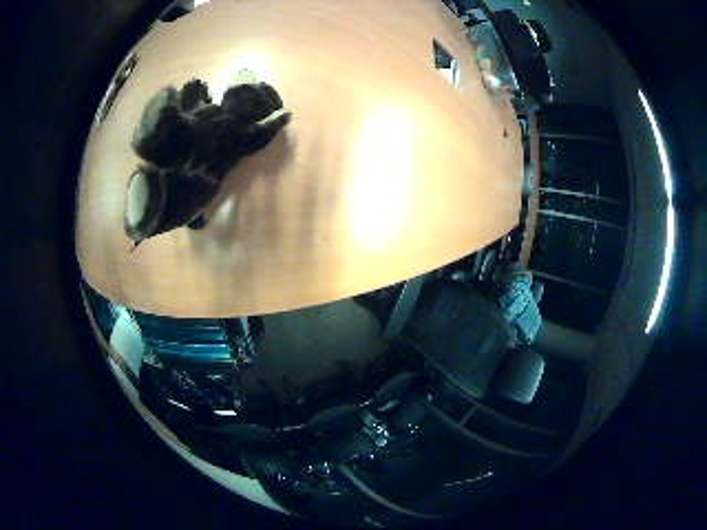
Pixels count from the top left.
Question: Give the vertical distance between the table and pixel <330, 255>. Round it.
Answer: around 0 inches

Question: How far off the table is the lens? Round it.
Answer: around 10 inches

